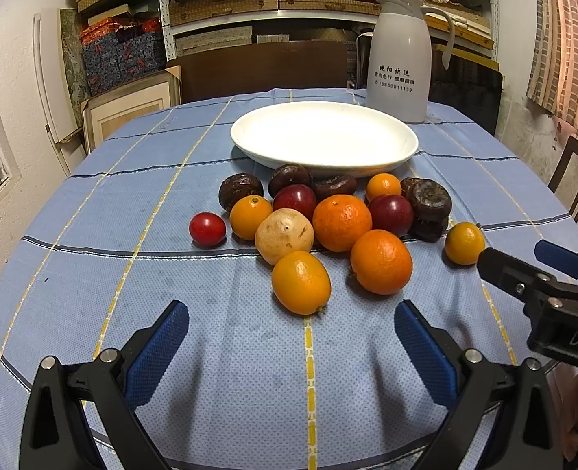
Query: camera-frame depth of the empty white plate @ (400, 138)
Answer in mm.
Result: about 325 mm
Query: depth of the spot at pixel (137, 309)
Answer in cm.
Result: about 16.4 cm
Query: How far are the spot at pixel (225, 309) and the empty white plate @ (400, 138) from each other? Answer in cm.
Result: about 32.7 cm
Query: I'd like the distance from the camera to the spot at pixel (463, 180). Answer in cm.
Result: about 28.1 cm
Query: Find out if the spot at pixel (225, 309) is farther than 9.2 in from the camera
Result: no
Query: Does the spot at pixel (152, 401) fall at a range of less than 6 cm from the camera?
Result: no
